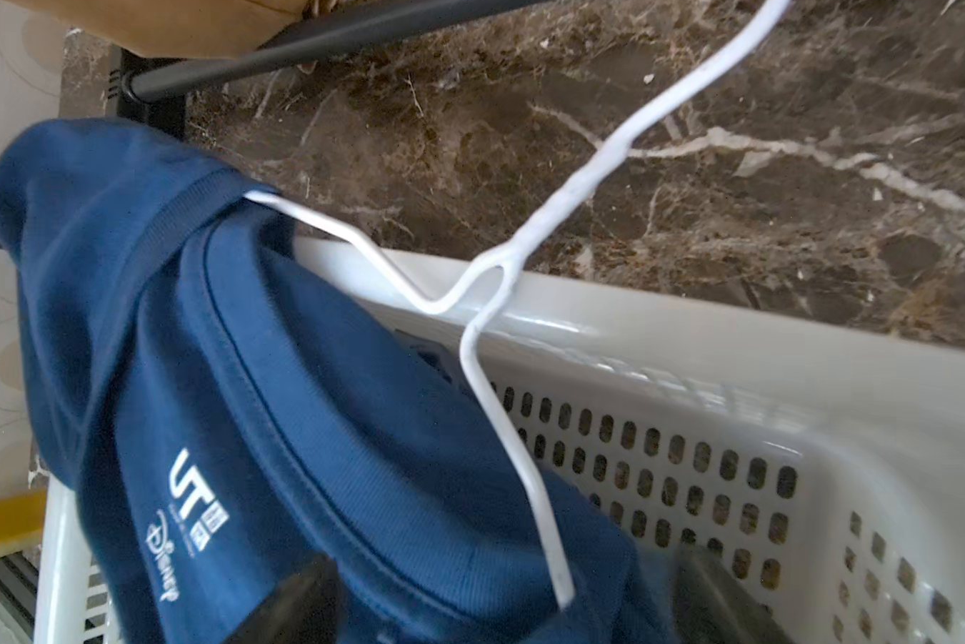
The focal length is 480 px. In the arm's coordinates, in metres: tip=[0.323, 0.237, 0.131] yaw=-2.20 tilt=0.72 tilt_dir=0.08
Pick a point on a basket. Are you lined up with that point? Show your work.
Basket: at (788, 351)
Going straight down, the gripper lands at: (536, 550)
Error right in the image ≈ 0.050 m
Error up in the image ≈ 0.042 m
Image right, in the arm's axes = (cos(yaw), sin(yaw)) = (cos(-2.20), sin(-2.20)) = (-0.589, -0.808)
Image up, in the arm's axes = (-sin(yaw), cos(yaw)) = (0.808, -0.589)
Move = error right · image right + error up · image up = 0.050 · (-0.589, -0.808) + 0.042 · (0.808, -0.589) = (0.004, -0.065) m
Goal = tip + move = (0.323, 0.237) + (0.004, -0.065) = (0.327, 0.172) m
Length of the move = √(0.004² + (-0.065)²) = 0.065 m
Lined up (within 0.02 m)? 0.065 ≥ 0.02, so no
